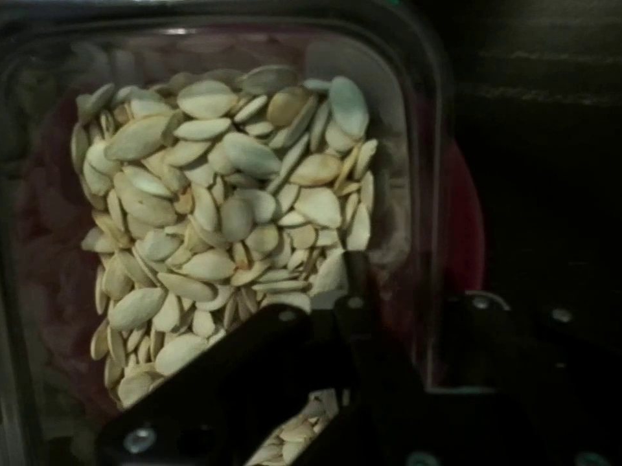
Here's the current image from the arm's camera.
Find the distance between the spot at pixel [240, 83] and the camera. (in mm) It's 160 mm away.
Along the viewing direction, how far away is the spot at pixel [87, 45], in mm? 147 mm or so.
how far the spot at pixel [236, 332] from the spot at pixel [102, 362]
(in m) Somewhere around 0.099 m.
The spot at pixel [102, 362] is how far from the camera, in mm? Somewhere near 183 mm.
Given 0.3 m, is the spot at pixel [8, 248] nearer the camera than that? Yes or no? Yes.
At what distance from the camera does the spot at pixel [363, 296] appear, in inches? Its depth is about 5.2 in.
